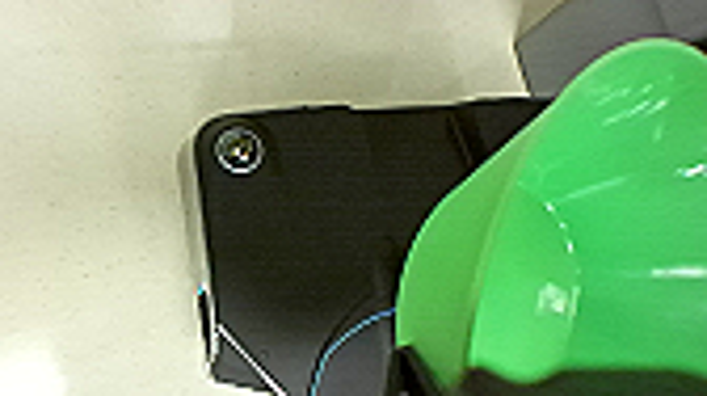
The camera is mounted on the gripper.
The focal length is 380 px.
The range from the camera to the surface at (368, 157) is 50.3 centimetres.
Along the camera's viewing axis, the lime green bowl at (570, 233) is 19.7 centimetres out.
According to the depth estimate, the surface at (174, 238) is 69.9 centimetres from the camera.
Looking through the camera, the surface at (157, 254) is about 68.8 centimetres away.
